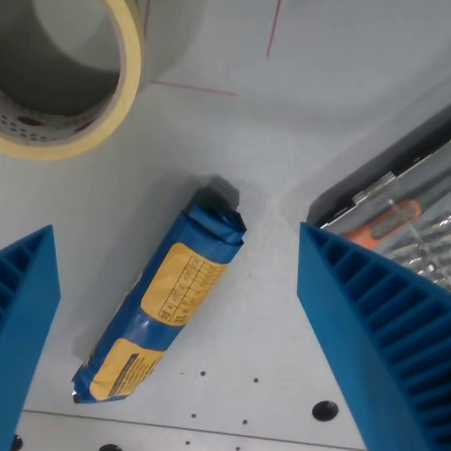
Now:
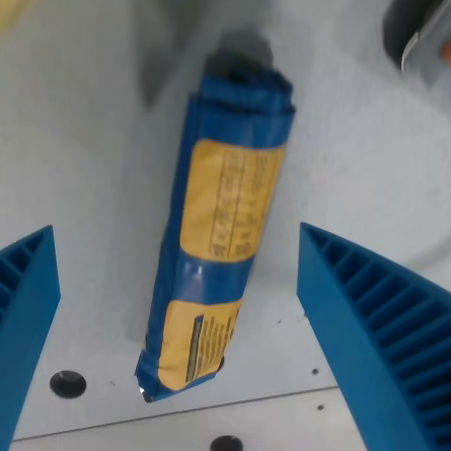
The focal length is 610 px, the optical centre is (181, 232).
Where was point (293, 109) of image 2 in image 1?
[241, 243]
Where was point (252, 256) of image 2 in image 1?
[183, 326]
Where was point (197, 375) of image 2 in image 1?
[117, 393]
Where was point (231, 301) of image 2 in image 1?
[158, 350]
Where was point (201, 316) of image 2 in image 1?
[136, 354]
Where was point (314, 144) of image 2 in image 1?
[246, 264]
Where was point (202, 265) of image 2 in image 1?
[149, 320]
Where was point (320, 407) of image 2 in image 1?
[187, 443]
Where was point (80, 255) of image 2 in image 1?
[63, 285]
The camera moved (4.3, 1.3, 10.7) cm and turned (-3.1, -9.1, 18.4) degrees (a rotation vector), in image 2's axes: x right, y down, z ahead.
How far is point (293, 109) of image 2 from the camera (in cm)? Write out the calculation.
Match in image 1: (241, 243)
Lens distortion: small
Corrected for the turn = (241, 243) rotated by (3.1, 9.1, -18.4) degrees = (335, 174)
Disparity in y = 174 - 109 = 65 px
Pixels from centre = 174 - 232 = -58 px
Depth = (focal length * move down - pixels from centre * move ahead) / disparity = (610 * 1.3 - (-58) * 10.7) / 65 = (793 - (-620.6)) / 65 = 1413.6 / 65 = 21.7 cm
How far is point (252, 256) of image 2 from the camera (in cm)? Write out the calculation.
Match in image 1: (183, 326)
Lens distortion: small
Corrected for the turn = (183, 326) rotated by (3.1, 9.1, -18.4) degrees = (304, 273)
Disparity in x = 304 - 252 = 52 px
Pixels from centre = 304 - 181 = 123 px
Depth = (focal length * move right - pixels from centre * move ahead) / disparity = (610 * 4.3 - 123 * 10.7) / 52 = (2623 - 1316.1) / 52 = 1306.9 / 52 = 25.1 cm
